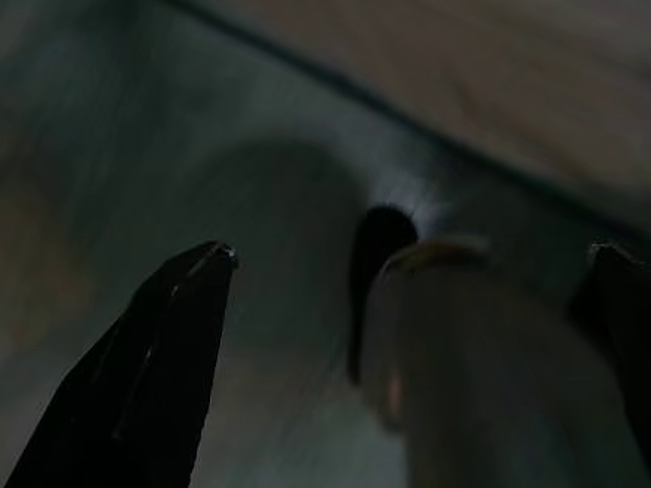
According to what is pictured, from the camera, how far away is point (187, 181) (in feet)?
1.97

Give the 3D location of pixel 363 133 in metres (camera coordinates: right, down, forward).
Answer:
(0.037, -0.109, 0.590)

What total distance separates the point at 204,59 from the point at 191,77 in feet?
0.07

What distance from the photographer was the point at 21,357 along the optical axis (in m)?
0.61

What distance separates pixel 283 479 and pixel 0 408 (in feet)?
0.91

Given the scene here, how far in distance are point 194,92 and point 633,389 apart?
0.56 m

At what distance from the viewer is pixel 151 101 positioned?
1.956 ft

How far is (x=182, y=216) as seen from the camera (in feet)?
1.97

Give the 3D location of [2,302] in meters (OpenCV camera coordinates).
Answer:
(-0.309, 0.055, 0.609)

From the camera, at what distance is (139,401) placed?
0.07 metres

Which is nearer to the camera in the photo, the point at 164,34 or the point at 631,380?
the point at 631,380

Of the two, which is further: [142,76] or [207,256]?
[142,76]

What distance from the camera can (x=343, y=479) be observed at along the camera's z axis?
612 mm

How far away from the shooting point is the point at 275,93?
59.1 centimetres

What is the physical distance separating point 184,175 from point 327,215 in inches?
5.72

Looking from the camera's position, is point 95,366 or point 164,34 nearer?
point 95,366

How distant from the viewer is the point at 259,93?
0.59 m

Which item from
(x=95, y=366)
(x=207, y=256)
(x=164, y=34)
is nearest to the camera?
(x=95, y=366)

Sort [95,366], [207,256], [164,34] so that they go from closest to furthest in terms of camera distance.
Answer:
[95,366] → [207,256] → [164,34]

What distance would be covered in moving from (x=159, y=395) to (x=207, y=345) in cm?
2.0

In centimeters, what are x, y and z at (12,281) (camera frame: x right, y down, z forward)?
(-30.0, 3.5, 60.9)

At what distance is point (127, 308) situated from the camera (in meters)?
0.09

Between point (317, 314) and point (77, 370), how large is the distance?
1.723 feet
